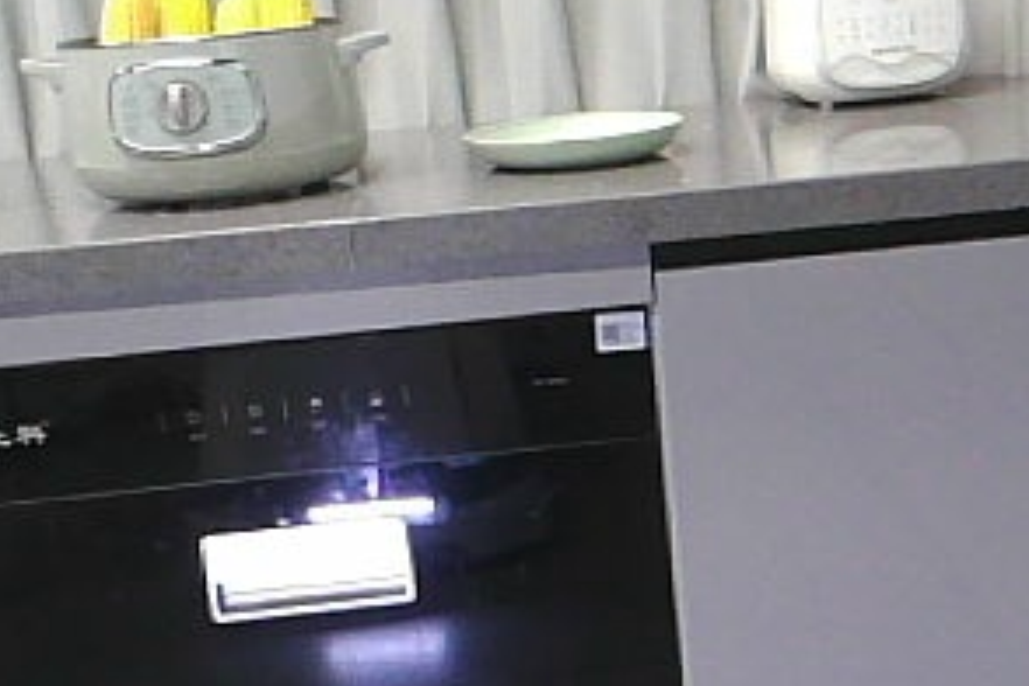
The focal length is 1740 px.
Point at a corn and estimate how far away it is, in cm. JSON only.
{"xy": [127, 15], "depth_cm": 151.2}
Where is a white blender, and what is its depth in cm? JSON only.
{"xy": [866, 19], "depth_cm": 175.9}
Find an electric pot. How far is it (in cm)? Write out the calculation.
Location: (250, 113)
Edge pixels: (69, 126), (359, 101)
Apparent size = √((359 - 69)² + (126 - 101)²) = 291 px
Physical size ≈ 23.5 cm
Depth = focal length · physical size / apparent size = 1740 · 23.5 / 291 = 140.5 cm
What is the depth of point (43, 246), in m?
1.322
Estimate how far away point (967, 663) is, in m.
1.529
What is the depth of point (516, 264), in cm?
137.0
